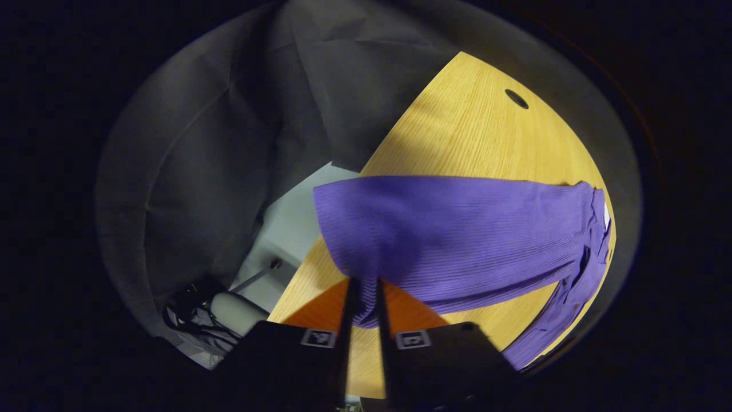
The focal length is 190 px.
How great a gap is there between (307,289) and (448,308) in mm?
123

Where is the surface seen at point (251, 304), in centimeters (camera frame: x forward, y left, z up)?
(39.3, 33.3, -31.0)

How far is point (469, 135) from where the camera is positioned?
0.155m

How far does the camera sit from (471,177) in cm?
14.8

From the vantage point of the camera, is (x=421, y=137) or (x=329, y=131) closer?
(x=421, y=137)

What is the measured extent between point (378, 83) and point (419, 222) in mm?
479

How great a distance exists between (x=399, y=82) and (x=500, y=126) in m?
0.357

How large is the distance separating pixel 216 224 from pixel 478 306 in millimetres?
604

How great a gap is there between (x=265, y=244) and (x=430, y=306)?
2.890 ft

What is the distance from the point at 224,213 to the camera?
0.412 meters

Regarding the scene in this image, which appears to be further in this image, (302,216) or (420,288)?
(302,216)

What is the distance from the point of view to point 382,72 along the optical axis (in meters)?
0.351

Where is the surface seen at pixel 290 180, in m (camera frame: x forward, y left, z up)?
(0.717, 0.318, 0.145)

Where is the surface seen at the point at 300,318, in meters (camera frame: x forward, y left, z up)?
(0.077, 0.035, -0.065)

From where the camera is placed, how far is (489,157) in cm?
15.3

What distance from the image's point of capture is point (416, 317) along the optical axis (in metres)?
0.079

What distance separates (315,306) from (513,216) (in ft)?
0.640

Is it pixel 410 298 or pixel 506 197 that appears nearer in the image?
pixel 410 298

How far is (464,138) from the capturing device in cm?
15.4

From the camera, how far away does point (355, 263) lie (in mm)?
132

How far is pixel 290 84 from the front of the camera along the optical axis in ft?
1.188

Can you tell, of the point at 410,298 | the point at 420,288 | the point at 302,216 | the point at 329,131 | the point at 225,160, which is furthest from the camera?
the point at 302,216

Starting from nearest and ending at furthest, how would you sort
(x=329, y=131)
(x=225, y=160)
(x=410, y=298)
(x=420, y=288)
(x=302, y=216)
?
(x=410, y=298)
(x=420, y=288)
(x=225, y=160)
(x=329, y=131)
(x=302, y=216)
